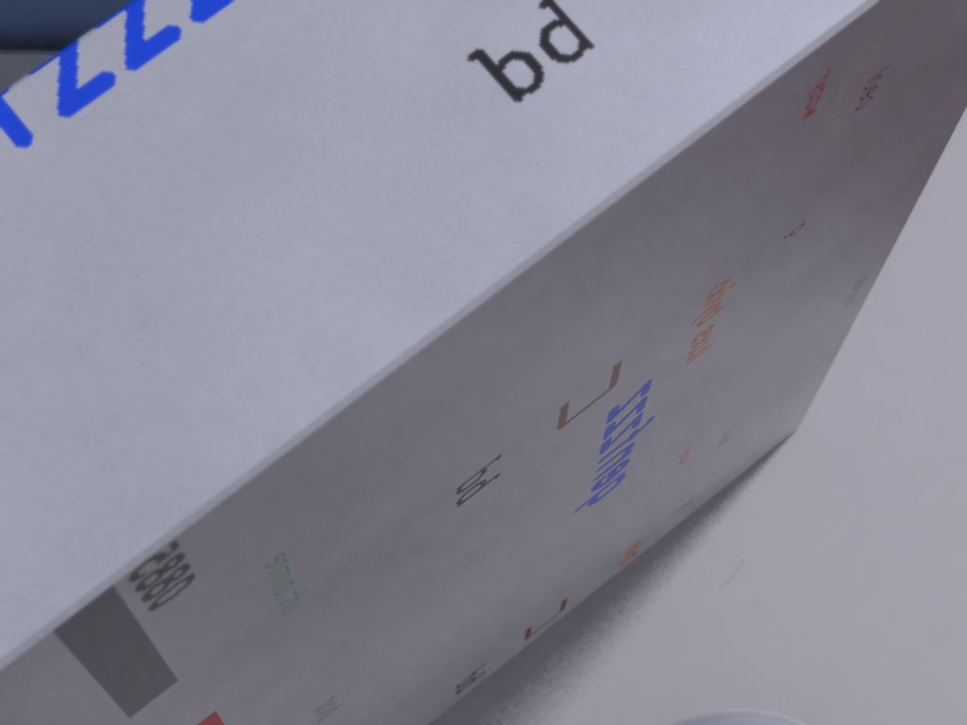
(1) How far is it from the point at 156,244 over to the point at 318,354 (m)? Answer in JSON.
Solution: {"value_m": 0.023}
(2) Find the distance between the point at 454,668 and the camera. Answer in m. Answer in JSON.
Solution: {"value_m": 0.484}
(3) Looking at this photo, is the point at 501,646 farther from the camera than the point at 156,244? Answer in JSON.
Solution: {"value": true}
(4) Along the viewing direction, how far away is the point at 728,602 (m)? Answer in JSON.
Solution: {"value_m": 0.537}
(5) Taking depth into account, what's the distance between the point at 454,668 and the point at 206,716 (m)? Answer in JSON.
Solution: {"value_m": 0.141}
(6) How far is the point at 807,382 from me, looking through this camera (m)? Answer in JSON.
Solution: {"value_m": 0.499}
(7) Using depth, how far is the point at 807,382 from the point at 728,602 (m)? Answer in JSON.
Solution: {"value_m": 0.065}
